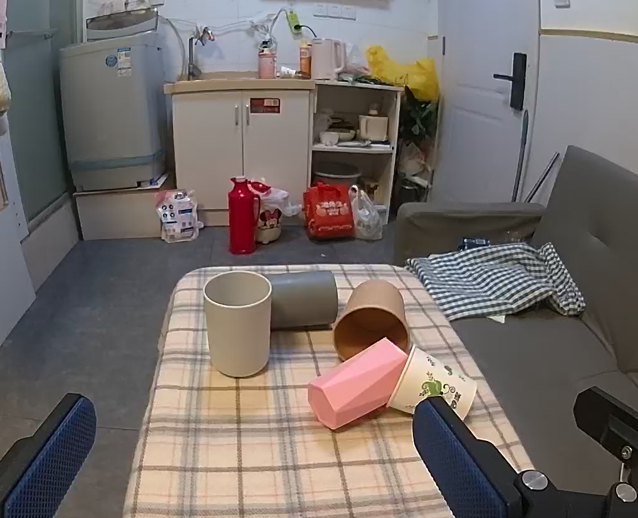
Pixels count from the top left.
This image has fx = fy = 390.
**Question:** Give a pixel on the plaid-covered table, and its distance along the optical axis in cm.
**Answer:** [267, 517], 26.7 cm

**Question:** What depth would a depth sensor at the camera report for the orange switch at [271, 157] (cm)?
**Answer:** Not in frame.

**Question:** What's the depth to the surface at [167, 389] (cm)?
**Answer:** 38.0

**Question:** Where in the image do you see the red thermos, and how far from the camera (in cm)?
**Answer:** [241, 215], 173.0 cm

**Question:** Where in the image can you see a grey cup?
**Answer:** [303, 300]

